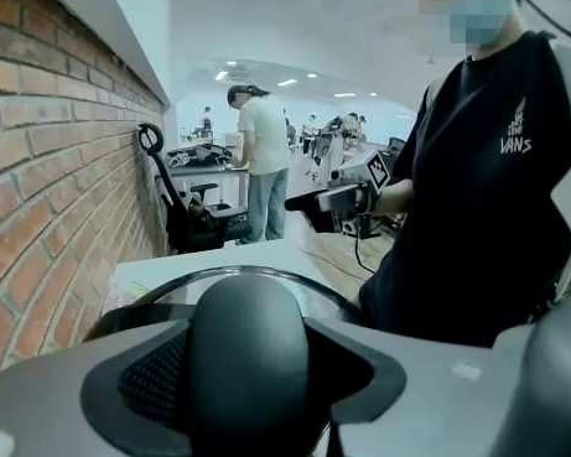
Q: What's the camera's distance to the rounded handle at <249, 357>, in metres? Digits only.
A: 0.079
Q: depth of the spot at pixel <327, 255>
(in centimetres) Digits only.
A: 192.9
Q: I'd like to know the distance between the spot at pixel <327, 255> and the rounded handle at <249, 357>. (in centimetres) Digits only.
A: 191.6
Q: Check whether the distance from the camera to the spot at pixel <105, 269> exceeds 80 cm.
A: no
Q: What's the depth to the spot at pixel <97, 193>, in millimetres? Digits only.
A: 352
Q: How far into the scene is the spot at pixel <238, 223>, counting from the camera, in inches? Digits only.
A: 51.2
